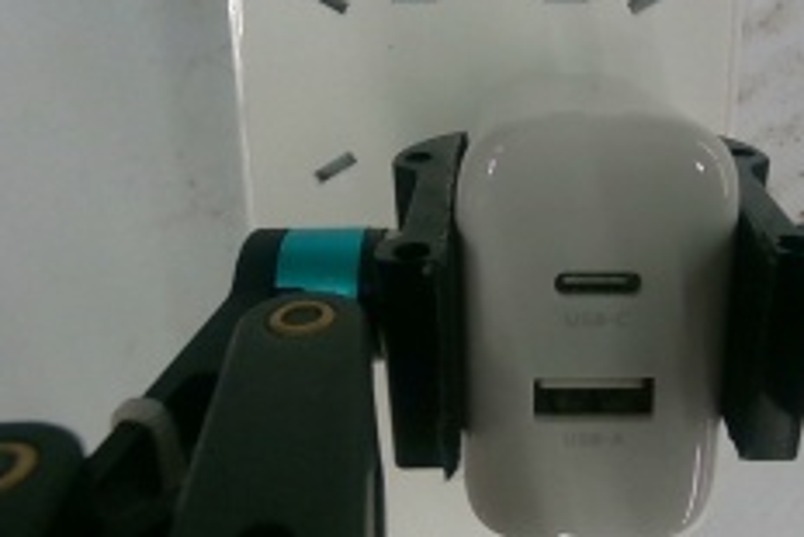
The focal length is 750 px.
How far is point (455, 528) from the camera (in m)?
0.13
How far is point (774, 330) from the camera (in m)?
0.09
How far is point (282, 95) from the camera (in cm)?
12.2
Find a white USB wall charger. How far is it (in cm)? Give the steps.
Location: (594, 344)
Edges: (466, 327), (722, 327)
Size in pixels = 722 - 466 = 256 px
Physical size ≈ 3.2 cm
Distance = focal length · physical size / size in pixels = 750 · 3.2 / 256 = 9.4 cm
